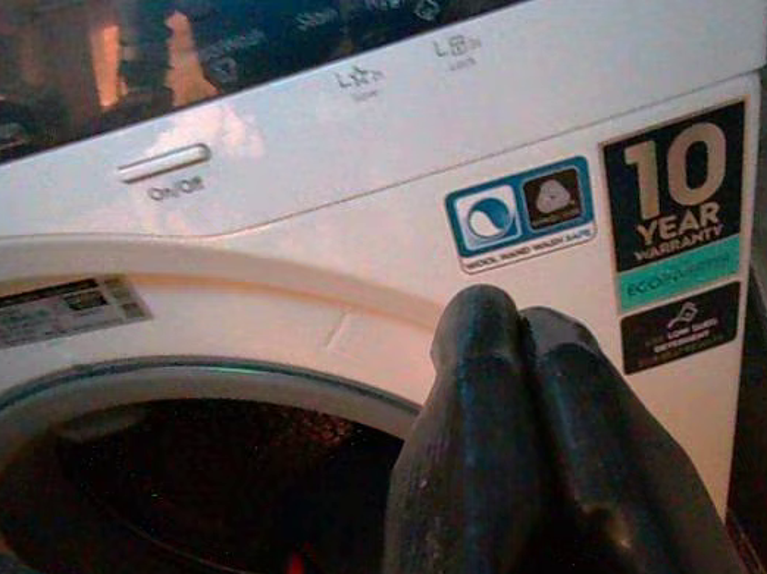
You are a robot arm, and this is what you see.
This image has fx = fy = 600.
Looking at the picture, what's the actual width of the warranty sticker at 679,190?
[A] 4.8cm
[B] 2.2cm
A
